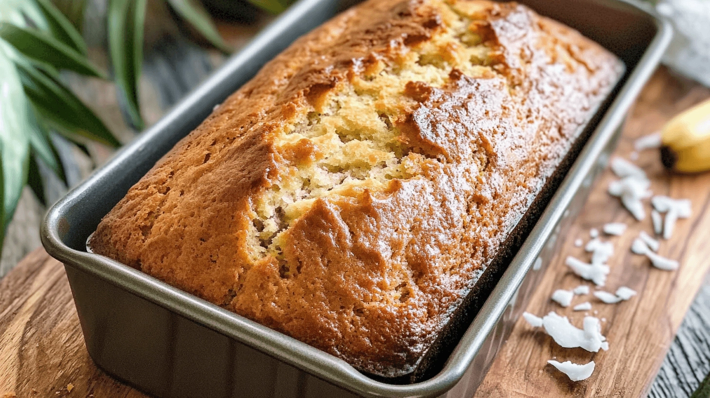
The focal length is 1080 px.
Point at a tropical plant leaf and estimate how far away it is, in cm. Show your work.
Pixel: (62, 107)
Endpoints: (15, 64), (116, 146)
Apparent size = sqrt((116 - 15)^2 + (146 - 64)^2) = 130 px
True size: about 5.1 cm
Depth = focal length * true size / apparent size = 1080 * 5.1 / 130 = 42.4 cm
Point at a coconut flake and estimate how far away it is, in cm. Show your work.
Pixel: (574, 333)
Endpoints: (542, 323), (608, 343)
Apparent size = sqrt((608 - 542)^2 + (343 - 323)^2) = 69 px
True size: about 2.3 cm
Depth = focal length * true size / apparent size = 1080 * 2.3 / 69 = 36.0 cm
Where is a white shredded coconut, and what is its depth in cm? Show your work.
Pixel: (574, 369)
Endpoints: (547, 362), (592, 372)
Apparent size = sqrt((592 - 547)^2 + (372 - 362)^2) = 46 px
True size: about 1.5 cm
Depth = focal length * true size / apparent size = 1080 * 1.5 / 46 = 35.2 cm
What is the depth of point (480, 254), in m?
0.340
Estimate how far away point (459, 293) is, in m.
0.331
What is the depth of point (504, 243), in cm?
34.9
